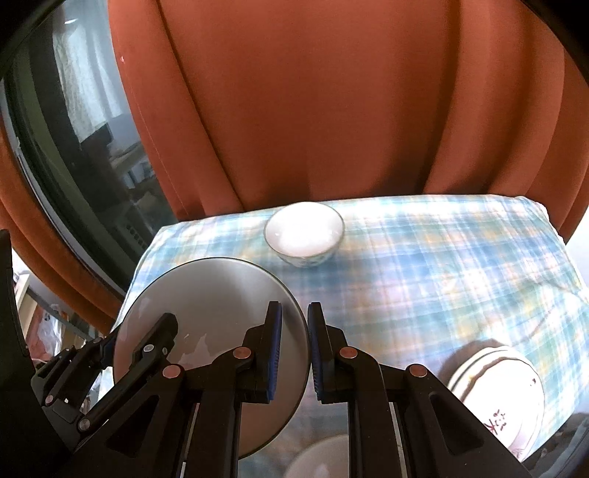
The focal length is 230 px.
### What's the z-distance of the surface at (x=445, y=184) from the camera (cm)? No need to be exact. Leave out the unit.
42

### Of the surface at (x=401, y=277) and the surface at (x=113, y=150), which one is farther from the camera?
surface at (x=113, y=150)

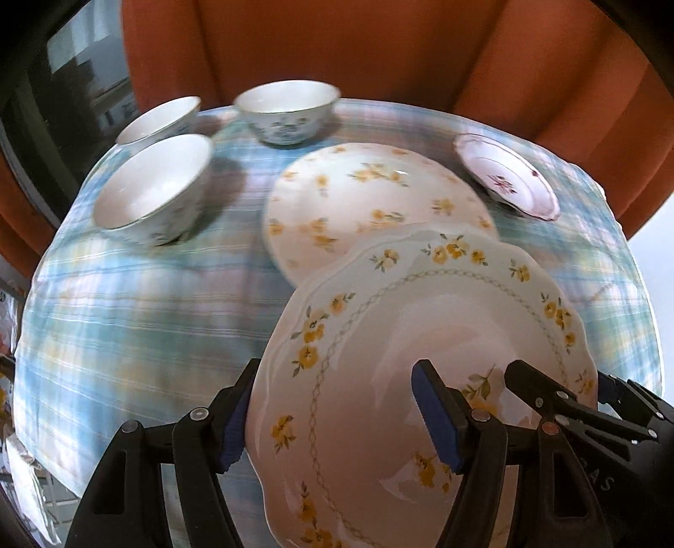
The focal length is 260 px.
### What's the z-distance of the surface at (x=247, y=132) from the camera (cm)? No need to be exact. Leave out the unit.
30

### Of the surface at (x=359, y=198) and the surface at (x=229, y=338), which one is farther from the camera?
surface at (x=359, y=198)

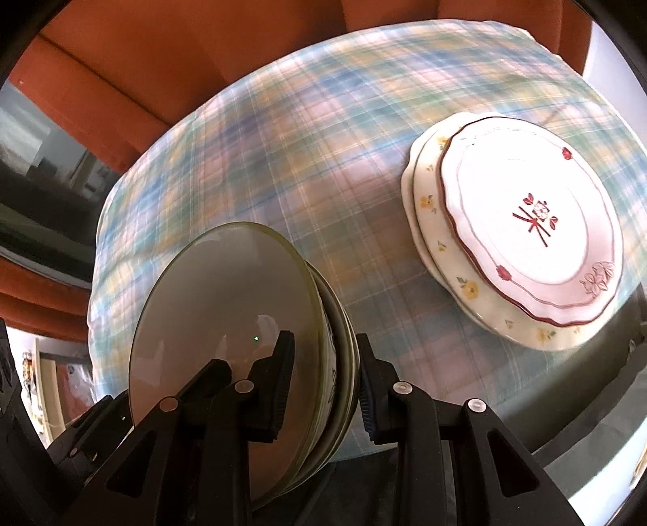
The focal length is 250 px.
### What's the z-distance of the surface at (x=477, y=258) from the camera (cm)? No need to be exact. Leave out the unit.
12

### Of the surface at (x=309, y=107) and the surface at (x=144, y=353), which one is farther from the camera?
surface at (x=309, y=107)

